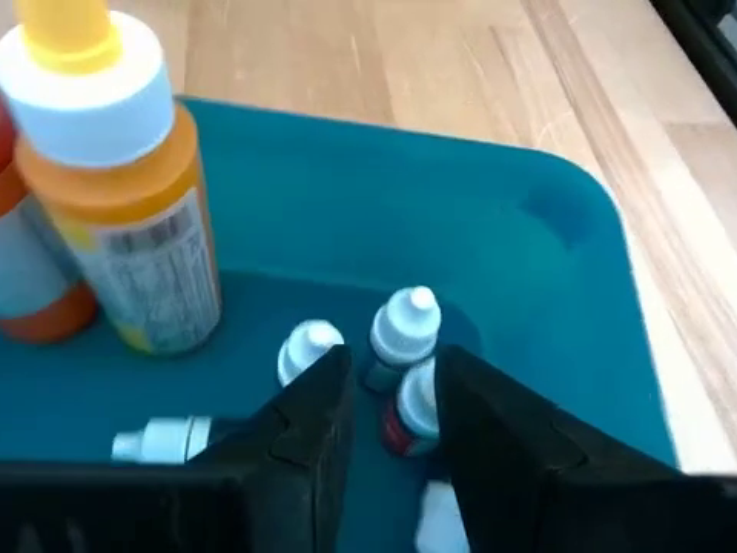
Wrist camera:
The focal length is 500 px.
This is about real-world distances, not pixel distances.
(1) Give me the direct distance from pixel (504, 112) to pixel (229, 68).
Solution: About 13.6 cm apart.
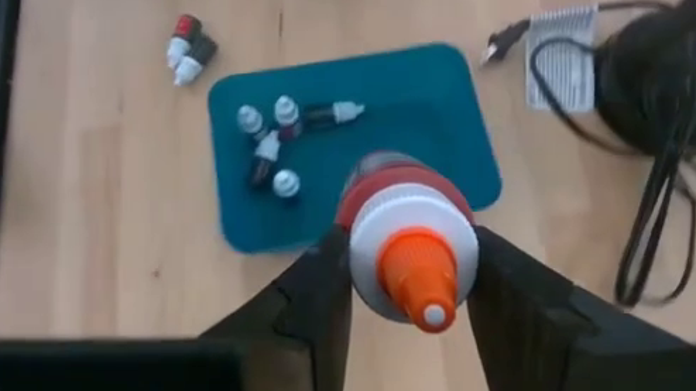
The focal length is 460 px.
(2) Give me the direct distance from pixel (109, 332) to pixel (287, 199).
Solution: About 16.1 cm apart.
